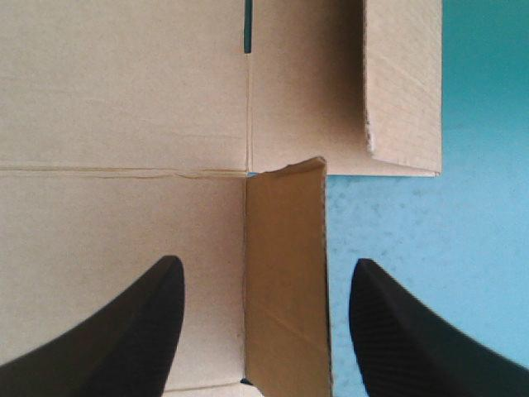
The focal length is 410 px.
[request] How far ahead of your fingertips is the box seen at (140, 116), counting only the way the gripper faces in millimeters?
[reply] About 86 mm.
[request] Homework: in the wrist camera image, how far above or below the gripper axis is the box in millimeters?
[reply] 33 mm up.
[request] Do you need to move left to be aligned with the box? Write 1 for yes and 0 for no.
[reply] 1
